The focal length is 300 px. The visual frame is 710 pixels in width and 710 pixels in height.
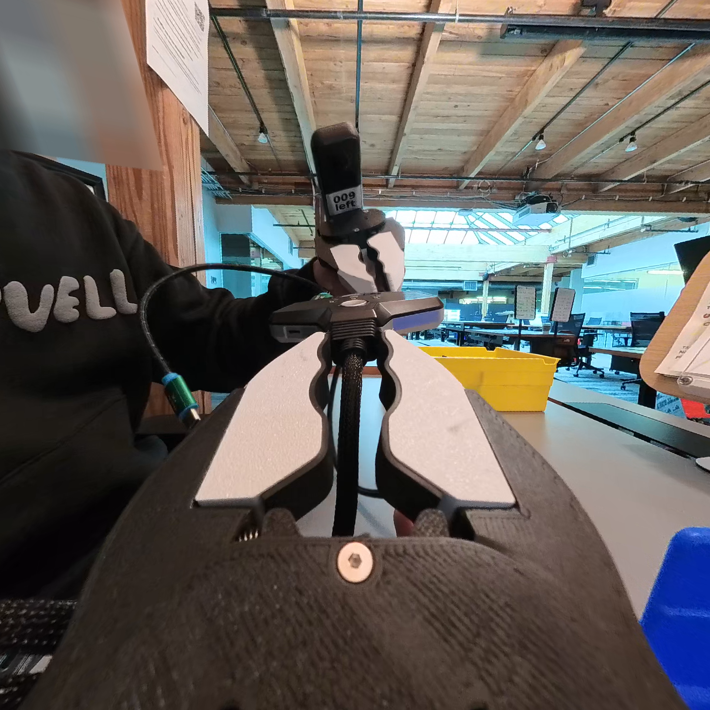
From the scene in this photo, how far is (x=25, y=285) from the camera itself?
24.4 centimetres

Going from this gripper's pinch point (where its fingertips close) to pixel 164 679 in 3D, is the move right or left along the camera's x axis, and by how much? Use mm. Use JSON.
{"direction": "left", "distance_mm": 25}

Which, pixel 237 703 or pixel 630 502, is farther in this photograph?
pixel 630 502

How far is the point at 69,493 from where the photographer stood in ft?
0.772

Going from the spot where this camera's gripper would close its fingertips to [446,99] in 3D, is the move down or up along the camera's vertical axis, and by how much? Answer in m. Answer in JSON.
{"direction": "up", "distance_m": 3.002}

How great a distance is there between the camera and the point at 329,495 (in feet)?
0.930

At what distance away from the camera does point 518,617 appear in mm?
44

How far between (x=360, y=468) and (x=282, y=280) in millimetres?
252

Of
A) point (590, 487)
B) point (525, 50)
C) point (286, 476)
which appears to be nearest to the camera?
point (286, 476)

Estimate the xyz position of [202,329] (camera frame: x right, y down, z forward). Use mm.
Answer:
(-222, -37, 435)

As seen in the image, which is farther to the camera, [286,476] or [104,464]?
[104,464]

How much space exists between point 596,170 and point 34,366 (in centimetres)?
696.0

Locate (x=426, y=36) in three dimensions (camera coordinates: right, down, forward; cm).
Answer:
(61.2, -274.0, 256.2)

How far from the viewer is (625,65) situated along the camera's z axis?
2966 mm

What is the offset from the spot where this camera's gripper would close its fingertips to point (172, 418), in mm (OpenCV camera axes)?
(-341, 126, 413)

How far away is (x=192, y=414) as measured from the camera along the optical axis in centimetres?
14.4

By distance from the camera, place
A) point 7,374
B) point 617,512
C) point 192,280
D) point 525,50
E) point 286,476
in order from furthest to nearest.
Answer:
point 525,50, point 192,280, point 617,512, point 7,374, point 286,476

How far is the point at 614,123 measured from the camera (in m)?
3.567

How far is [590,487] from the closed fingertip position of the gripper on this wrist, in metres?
0.329

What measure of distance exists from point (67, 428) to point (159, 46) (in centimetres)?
97.6

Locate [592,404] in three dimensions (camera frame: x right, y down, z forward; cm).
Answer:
(49.3, 10.3, 61.8)

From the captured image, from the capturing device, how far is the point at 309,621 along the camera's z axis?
0.043 metres

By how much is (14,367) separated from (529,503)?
0.343m

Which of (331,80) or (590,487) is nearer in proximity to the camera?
(590,487)

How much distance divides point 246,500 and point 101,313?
1.145 ft

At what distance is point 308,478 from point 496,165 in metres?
6.175

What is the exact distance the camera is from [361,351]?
0.132 m
